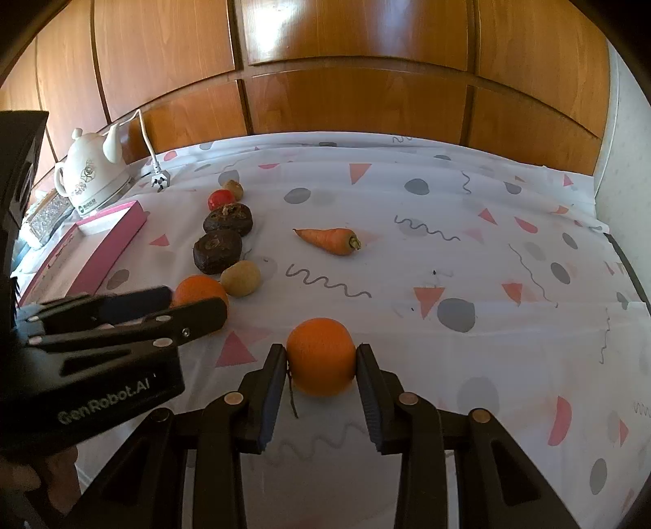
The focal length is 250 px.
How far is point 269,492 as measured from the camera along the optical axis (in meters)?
0.088

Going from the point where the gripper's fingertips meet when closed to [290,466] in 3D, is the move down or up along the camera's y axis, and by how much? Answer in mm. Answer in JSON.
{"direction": "down", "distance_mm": 53}

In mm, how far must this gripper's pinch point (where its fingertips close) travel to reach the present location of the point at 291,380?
24

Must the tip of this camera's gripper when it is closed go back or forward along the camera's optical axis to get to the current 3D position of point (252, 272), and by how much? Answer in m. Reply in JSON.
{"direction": "forward", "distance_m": 0.041}

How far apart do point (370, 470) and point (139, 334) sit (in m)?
0.119

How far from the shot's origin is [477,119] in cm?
29.5

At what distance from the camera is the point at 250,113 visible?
35.9cm

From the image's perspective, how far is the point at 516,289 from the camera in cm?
16.3

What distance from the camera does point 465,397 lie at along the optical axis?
0.115 meters

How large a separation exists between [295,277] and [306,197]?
0.374 feet

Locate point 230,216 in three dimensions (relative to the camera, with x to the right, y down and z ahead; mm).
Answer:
(-82, -62, 212)

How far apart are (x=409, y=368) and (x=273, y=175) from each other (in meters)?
0.252

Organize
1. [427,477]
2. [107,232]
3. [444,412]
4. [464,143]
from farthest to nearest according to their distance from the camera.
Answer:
1. [464,143]
2. [107,232]
3. [444,412]
4. [427,477]

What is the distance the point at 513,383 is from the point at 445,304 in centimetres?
7.5

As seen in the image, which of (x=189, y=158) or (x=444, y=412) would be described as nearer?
(x=444, y=412)

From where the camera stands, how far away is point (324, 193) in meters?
0.264

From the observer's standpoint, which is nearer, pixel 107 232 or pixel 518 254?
pixel 518 254

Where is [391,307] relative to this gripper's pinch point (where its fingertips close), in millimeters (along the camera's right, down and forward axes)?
(47, -21, 34)

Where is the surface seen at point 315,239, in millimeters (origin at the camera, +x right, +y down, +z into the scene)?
(-3, -37, 205)

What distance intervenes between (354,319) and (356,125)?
1.154ft

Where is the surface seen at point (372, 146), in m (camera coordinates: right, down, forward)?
(0.085, -0.223, 0.357)

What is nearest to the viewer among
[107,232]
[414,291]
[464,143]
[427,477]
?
[427,477]

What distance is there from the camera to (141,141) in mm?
388

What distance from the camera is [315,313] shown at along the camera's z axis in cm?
16.3

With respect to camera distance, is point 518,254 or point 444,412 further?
point 518,254

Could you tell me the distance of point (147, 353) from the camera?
6.3cm

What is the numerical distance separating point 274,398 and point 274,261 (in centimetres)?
13.0
